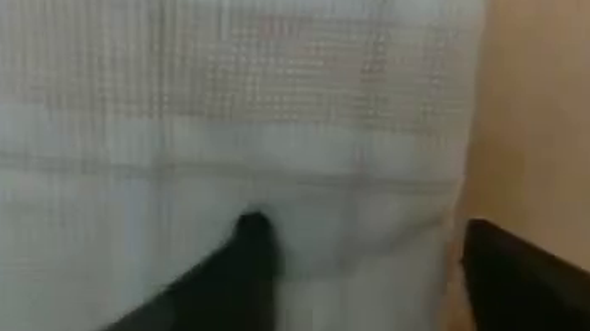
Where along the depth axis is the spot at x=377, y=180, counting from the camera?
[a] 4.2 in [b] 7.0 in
[a]
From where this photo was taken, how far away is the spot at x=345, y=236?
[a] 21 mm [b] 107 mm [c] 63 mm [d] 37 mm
[b]
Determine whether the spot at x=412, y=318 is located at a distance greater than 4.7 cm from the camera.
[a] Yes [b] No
[a]
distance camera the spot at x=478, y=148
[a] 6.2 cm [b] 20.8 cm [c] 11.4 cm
[c]
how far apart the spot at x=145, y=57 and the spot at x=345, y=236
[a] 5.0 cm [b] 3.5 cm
[a]
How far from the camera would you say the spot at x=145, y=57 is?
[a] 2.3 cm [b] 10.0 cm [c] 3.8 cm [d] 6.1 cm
[b]
